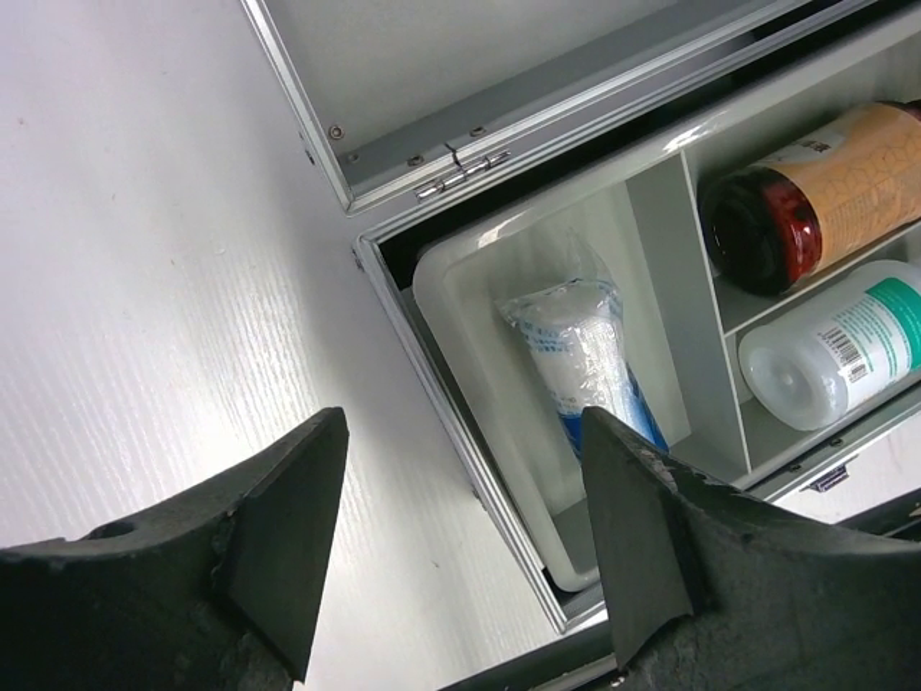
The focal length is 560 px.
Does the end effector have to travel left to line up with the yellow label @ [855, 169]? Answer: Nope
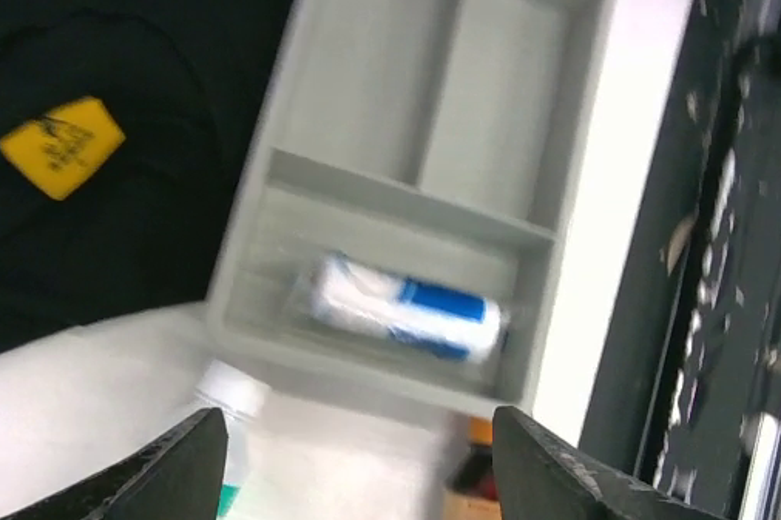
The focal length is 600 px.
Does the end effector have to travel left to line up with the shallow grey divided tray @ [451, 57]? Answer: Nope
